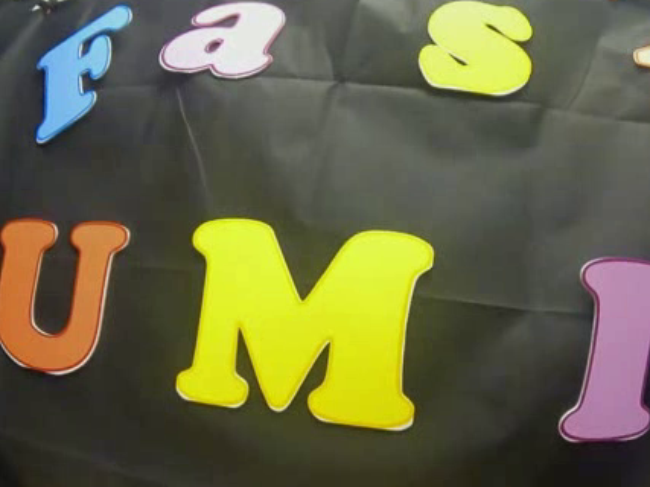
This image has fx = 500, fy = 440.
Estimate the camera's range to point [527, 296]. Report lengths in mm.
655

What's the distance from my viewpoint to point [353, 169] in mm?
760

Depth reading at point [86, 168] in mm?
828

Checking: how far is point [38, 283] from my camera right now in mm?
789

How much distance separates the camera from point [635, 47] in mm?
736

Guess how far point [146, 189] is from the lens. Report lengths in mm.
804

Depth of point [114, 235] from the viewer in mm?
785

